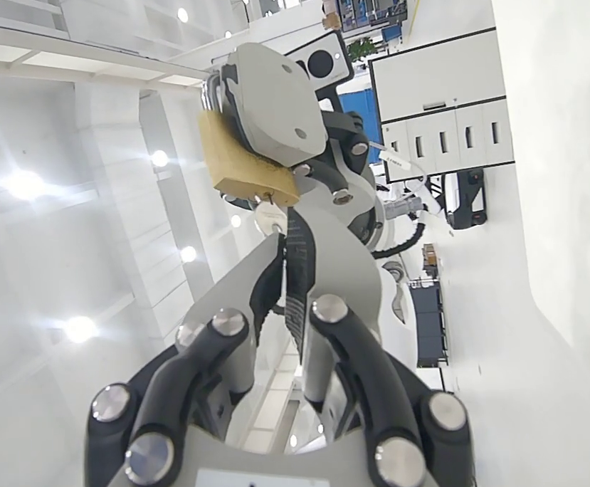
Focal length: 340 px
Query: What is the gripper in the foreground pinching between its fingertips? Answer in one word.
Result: Key
Query: Compare the depth of point <142, 261> and point <361, 159>; which is closer to the camera? Format: JSON
Result: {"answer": "point <361, 159>"}
Query: Which is nearer to us in this shot, point <225, 240> or point <109, 28>? Format: JSON
Result: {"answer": "point <109, 28>"}
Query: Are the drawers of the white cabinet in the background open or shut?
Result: The cabinet drawers are shut.
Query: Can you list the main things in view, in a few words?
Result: Robot grippers, padlock, key, white cabinet, ceiling lights, green plant
Query: Depth estimate for the padlock seen at <240, 163>, please. In m, please. Format: JSON
Result: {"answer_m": 0.14}
